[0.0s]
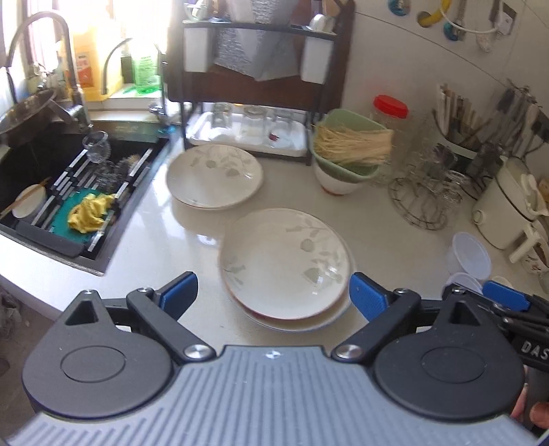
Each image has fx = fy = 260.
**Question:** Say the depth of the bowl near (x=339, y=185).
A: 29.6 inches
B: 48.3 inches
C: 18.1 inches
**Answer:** C

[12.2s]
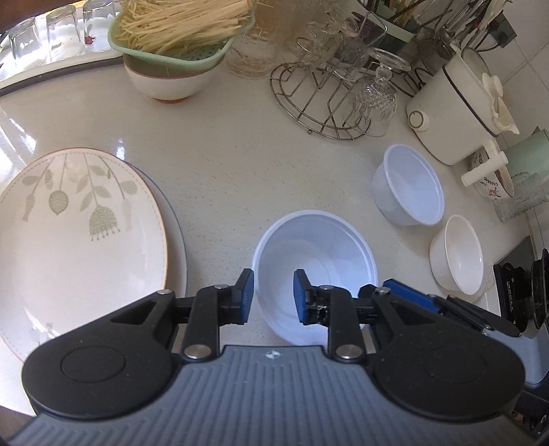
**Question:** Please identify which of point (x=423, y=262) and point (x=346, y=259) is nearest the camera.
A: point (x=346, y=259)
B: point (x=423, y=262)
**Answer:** A

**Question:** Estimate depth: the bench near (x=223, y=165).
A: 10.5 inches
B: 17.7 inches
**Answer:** A

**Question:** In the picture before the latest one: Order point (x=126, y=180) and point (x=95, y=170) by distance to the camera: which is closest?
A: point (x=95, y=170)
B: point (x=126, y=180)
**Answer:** B

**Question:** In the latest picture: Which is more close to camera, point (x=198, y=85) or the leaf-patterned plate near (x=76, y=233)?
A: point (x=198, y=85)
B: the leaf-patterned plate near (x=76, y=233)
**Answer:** B

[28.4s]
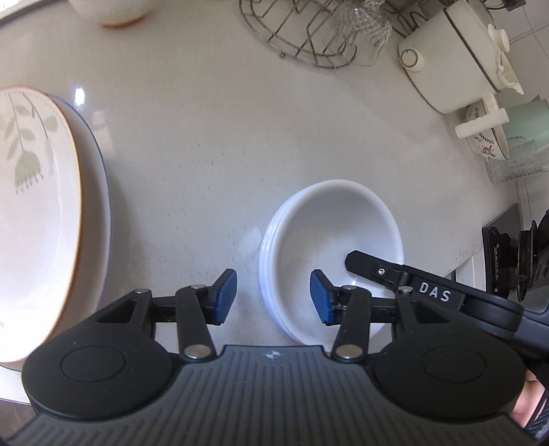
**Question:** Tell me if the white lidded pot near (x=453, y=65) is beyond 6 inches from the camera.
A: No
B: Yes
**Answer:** B

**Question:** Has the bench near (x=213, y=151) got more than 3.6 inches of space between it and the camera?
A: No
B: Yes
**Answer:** B

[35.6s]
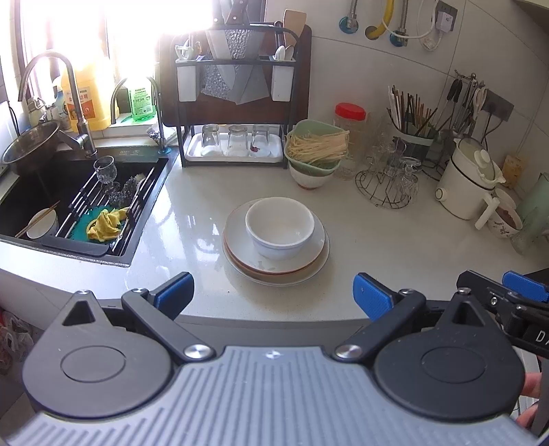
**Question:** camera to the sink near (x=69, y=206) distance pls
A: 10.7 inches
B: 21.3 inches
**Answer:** B

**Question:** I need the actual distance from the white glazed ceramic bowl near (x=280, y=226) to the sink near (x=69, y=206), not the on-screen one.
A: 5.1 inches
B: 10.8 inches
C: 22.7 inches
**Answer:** C

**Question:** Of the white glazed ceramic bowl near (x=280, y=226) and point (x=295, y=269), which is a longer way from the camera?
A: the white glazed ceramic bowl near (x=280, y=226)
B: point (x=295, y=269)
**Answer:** A

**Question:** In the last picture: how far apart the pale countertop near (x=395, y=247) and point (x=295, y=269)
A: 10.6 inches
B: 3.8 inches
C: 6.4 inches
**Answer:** A

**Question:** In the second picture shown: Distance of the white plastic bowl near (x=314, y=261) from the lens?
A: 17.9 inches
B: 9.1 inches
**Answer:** B

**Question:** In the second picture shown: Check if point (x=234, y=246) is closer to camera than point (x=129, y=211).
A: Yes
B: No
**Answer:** B

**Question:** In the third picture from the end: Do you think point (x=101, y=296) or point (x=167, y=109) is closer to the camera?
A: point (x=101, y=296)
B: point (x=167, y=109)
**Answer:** A

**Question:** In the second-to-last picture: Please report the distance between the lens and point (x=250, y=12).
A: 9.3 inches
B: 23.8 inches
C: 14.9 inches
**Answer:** A

